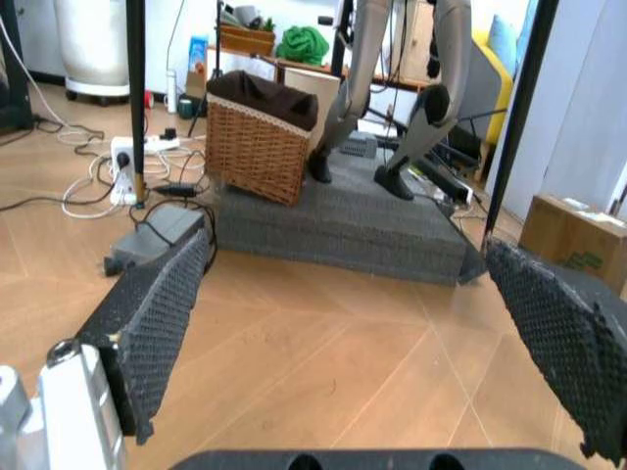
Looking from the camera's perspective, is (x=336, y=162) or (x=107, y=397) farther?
(x=336, y=162)

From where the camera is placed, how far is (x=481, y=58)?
6.863 ft

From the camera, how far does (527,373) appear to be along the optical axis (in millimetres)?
741

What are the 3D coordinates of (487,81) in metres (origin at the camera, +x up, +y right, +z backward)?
(0.737, 1.111, -1.993)

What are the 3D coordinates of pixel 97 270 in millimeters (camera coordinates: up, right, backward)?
(-63, -538, -789)

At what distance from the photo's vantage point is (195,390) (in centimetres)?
57.7

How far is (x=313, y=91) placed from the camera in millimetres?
1283

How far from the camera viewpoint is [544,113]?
1512 millimetres

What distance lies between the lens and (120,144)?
1.04m

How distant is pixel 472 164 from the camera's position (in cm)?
205.2

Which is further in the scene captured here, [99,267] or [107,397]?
[99,267]

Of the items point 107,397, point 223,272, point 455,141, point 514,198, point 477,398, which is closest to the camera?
point 107,397

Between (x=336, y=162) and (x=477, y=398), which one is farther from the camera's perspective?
(x=336, y=162)

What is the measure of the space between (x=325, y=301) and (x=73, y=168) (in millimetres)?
1114

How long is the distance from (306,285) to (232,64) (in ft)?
5.51

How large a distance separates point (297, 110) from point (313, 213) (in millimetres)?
447

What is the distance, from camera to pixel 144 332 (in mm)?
71

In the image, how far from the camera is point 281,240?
94.9 cm

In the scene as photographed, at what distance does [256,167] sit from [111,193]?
587mm

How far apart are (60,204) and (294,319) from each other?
850mm

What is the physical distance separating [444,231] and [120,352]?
1.04 m

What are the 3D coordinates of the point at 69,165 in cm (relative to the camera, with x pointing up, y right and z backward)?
(21.5, -97.7, -126.2)

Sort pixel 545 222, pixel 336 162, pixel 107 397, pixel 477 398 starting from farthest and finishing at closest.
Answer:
pixel 336 162 > pixel 545 222 > pixel 477 398 > pixel 107 397
